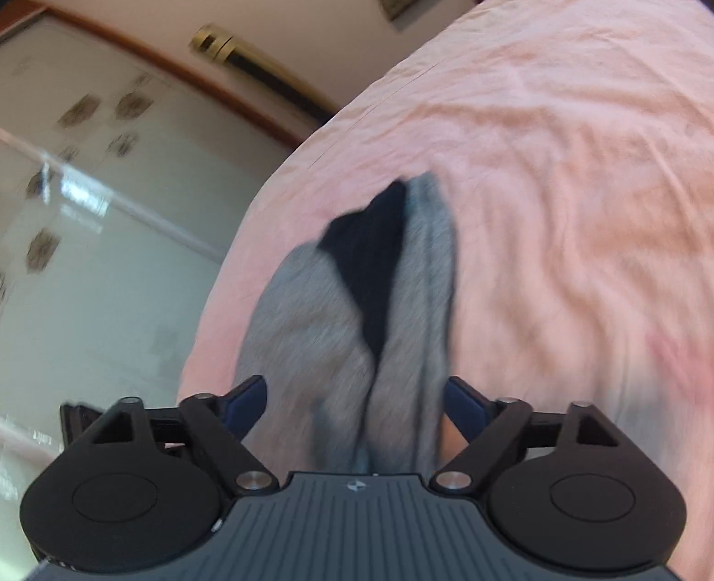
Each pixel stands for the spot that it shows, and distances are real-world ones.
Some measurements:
Straight-line distance, the spot at (150, 222) to the spot at (590, 386): 1086 mm.
Seen from the camera, of the spot at (203, 75) and the spot at (590, 386) the further one is the spot at (203, 75).
Between the spot at (204, 203) and the spot at (601, 310), the one lying at greater depth is the spot at (204, 203).
The spot at (150, 222) and the spot at (152, 69) differ in depth, and the closer of them is the spot at (150, 222).
The z-distance from the camera to the spot at (628, 243) is 123 mm.
